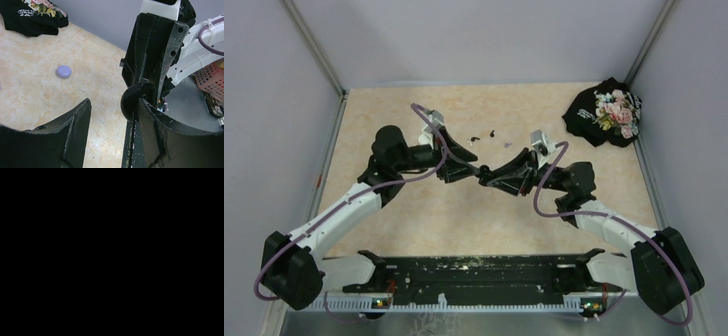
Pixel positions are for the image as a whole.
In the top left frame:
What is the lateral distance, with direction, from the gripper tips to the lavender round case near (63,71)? left: 17.4 cm
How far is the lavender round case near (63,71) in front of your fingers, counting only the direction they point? 24.8 cm
